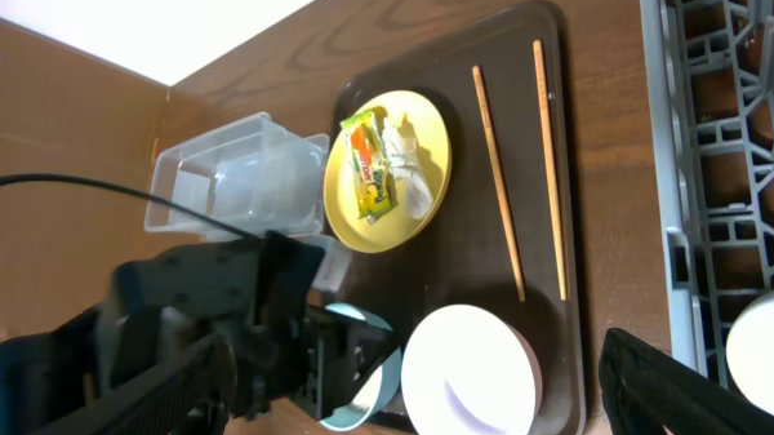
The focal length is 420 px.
[INFO] side offset from the fingertips to the black tray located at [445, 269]: right by 34 mm
[INFO] range to the plate located at [410, 111] from gripper tips: 400 mm
